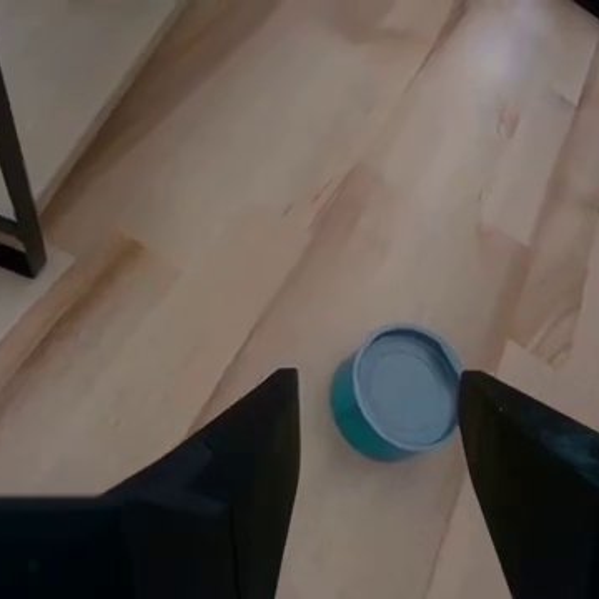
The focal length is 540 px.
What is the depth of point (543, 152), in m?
0.443
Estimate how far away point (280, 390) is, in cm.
9.2
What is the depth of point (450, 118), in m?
0.419
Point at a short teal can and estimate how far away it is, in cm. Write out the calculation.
Position in the image: (395, 381)
Edges: (396, 325), (396, 460)
Span in pixels = 460 - 325 = 135 px
True span ≈ 6.9 cm
Distance from the camera = focal length · true span / span in pixels = 540 · 6.9 / 135 = 27.6 cm
